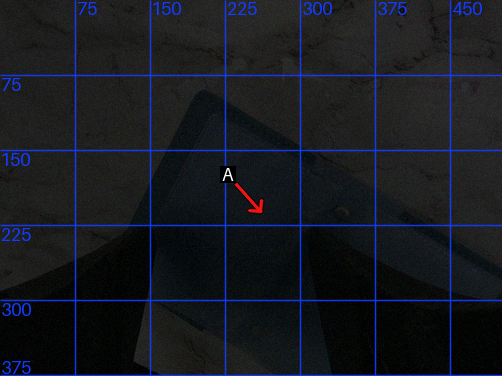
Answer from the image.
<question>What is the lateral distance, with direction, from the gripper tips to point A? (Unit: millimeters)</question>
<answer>right 14</answer>
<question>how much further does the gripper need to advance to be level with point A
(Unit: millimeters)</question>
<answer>10</answer>
